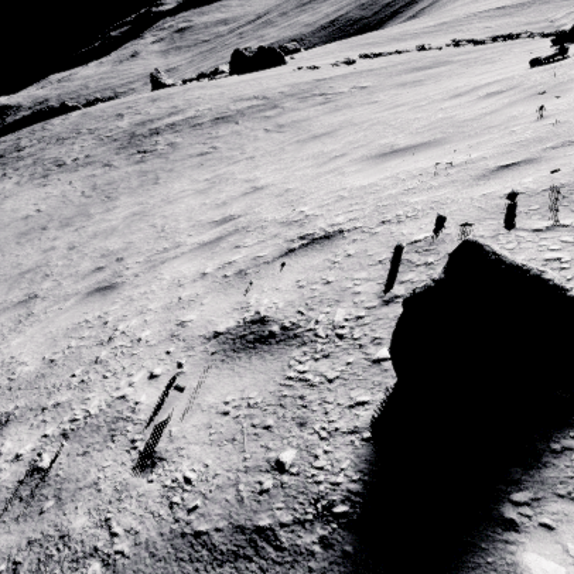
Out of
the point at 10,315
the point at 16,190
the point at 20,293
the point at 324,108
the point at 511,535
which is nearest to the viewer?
the point at 511,535

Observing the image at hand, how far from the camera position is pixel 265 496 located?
55.1 inches

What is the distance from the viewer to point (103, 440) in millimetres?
2122

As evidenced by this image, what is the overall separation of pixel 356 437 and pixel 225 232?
4.26 m

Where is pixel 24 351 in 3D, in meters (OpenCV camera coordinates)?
(-2.57, 0.62, 4.28)

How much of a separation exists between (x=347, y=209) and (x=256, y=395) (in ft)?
7.04

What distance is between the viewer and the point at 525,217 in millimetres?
2192

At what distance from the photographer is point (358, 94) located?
1443 centimetres

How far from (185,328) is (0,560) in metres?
1.43

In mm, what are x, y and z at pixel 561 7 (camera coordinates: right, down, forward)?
(23314, -23971, 39119)

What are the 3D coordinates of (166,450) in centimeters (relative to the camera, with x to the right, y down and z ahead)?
(-49, 65, 183)

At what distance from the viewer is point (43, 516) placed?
1.83 metres

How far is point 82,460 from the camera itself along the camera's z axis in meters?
2.06

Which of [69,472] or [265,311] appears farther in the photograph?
[265,311]

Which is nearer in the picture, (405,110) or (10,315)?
(10,315)

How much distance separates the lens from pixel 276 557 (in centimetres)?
121

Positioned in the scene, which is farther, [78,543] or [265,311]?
[265,311]

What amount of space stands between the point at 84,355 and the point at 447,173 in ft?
10.1

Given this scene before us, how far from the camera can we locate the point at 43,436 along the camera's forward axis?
247cm

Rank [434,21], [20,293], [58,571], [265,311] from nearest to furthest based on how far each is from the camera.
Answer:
1. [58,571]
2. [265,311]
3. [20,293]
4. [434,21]

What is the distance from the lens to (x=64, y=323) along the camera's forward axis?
181 inches

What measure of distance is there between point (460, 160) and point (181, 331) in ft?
8.73

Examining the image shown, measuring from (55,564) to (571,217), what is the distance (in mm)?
2466
